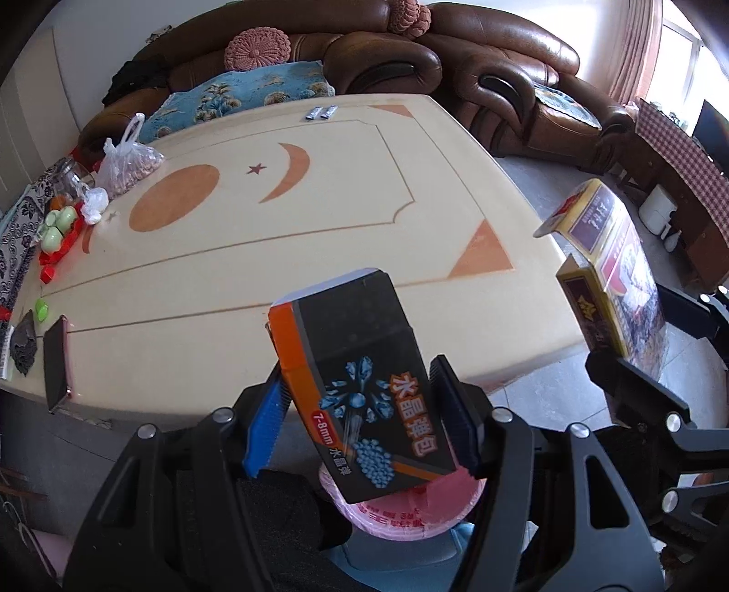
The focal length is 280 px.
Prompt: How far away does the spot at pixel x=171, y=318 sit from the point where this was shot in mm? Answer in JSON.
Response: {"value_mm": 285}

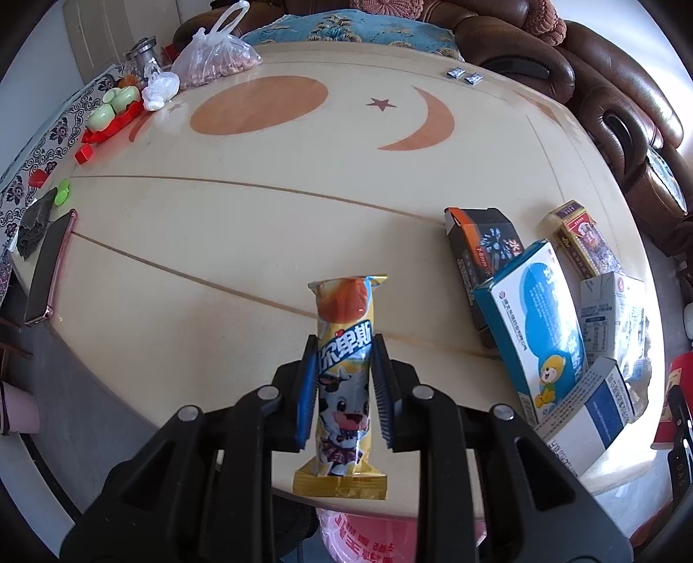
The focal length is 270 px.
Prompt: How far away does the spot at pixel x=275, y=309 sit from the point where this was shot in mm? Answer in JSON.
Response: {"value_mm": 173}

